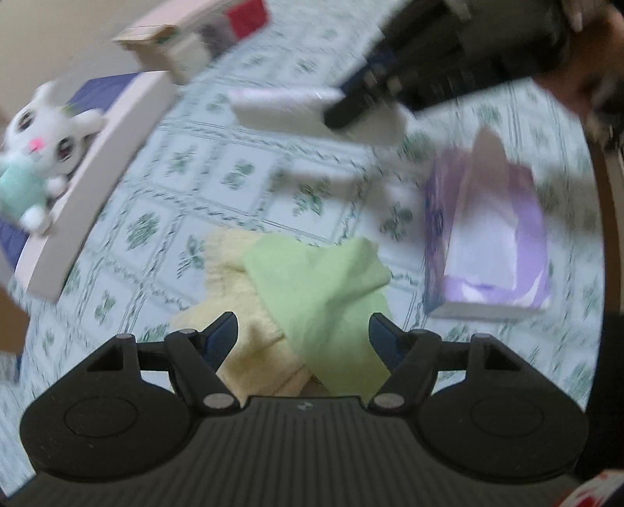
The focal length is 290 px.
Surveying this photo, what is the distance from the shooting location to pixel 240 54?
1.324 ft

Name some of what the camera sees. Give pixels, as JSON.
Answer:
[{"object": "light green cloth", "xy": [324, 296]}]

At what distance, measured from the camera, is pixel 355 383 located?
195mm

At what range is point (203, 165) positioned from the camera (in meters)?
0.32

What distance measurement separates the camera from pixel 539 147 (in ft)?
0.89

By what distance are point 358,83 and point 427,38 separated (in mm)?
50

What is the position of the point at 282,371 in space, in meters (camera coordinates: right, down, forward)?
(-0.015, 0.089, 0.193)

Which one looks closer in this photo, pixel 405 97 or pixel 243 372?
pixel 405 97

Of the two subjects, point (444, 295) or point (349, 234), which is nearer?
point (444, 295)

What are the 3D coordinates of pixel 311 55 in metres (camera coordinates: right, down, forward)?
(0.011, -0.289, 0.373)

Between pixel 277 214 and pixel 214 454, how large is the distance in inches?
9.99

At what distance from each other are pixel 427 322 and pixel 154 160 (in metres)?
0.37

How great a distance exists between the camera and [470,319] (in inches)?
8.70

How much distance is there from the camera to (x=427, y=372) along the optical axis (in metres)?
0.07

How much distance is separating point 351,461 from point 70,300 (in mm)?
394

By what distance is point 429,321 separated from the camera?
0.745ft

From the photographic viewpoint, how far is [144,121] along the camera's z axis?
33.9 cm
